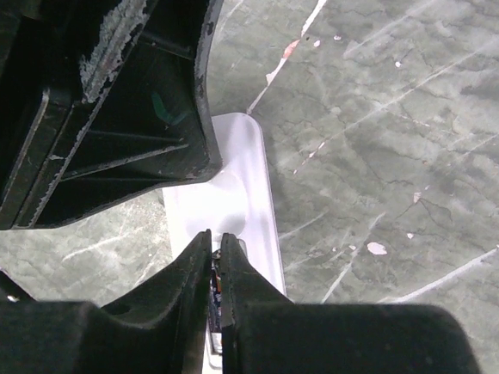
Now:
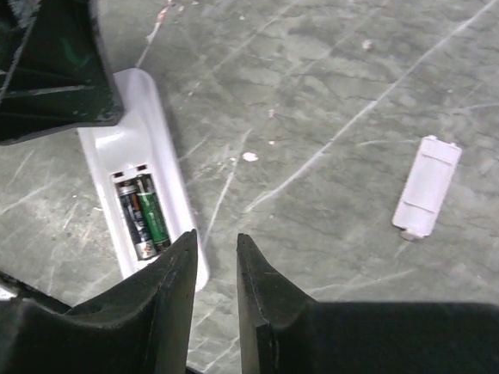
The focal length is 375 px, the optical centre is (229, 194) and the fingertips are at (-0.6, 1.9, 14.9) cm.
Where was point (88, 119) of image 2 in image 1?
[174, 179]
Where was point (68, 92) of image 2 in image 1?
[152, 157]
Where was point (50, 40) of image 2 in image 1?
[136, 96]
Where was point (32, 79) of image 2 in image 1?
[104, 148]
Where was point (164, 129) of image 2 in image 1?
[268, 195]
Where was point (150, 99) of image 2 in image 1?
[255, 154]
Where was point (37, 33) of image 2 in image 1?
[118, 92]
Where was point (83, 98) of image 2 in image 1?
[170, 158]
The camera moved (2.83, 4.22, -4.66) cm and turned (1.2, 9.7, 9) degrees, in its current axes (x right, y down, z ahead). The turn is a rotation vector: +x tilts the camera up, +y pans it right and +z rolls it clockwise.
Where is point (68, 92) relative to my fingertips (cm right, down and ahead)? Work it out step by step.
Match in image 1: (152, 157)
Lens distortion: small
Corrected for the turn = (152, 157) rotated by (-1.2, -9.7, -9) degrees = (79, 181)
Shift in y = 181 - 92 = 89 px
Pixels from centre = 181 - 194 = -13 px
Depth = (focal length * move down - pixels from centre * move ahead) / shift = (375 * 4.22 - (-13) * (-4.66)) / 89 = (1582.5 - 60.58) / 89 = 1521.92 / 89 = 17.1 cm
Right of the camera = (x - centre x) * depth / focal length = (68 - 229) * 17.1 / 375 = -7.3 cm
Down from the camera = (y - centre y) * depth / focal length = (92 - 194) * 17.1 / 375 = -4.7 cm
From the fingertips = (right, down, depth) - fingertips = (-7.3, -4.7, 17.1) - (-0.6, 1.9, 14.9) = (-6.7, -6.6, 2.2) cm
Would closing now pinch that exact spot? no
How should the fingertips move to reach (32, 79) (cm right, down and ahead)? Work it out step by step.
Match in image 1: (104, 148)
Lens distortion: small
Corrected for the turn = (104, 148) rotated by (-1.2, -9.7, -9) degrees = (23, 180)
Shift in y = 180 - 79 = 101 px
Pixels from centre = 180 - 194 = -14 px
Depth = (focal length * move down - pixels from centre * move ahead) / shift = (375 * 4.22 - (-14) * (-4.66)) / 101 = (1582.5 - 65.24) / 101 = 1517.26 / 101 = 15.0 cm
Right of the camera = (x - centre x) * depth / focal length = (32 - 229) * 15.0 / 375 = -7.9 cm
Down from the camera = (y - centre y) * depth / focal length = (79 - 194) * 15.0 / 375 = -4.6 cm
From the fingertips = (right, down, depth) - fingertips = (-7.9, -4.6, 15.0) - (-0.6, 1.9, 14.9) = (-7.3, -6.5, 0.1) cm
Would closing now pinch that exact spot? no
